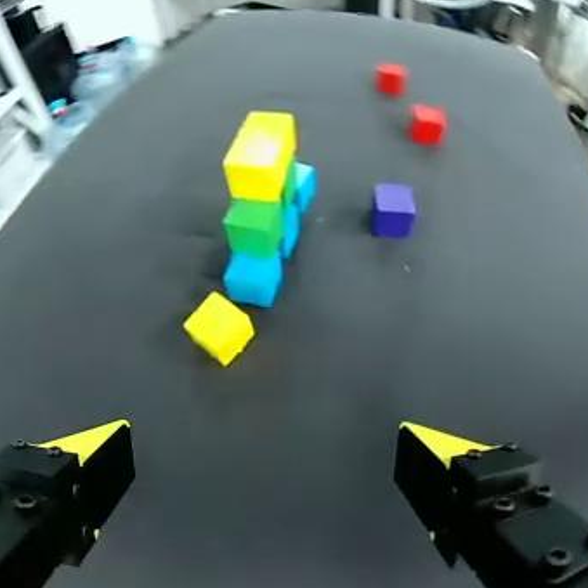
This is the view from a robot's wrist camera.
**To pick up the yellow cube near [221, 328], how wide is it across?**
3.9 cm

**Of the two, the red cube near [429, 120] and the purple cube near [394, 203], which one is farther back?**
the red cube

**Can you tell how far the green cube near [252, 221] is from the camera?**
22.5 cm

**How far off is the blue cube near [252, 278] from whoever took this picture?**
23.9 cm

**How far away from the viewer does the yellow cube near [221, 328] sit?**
22.5 cm

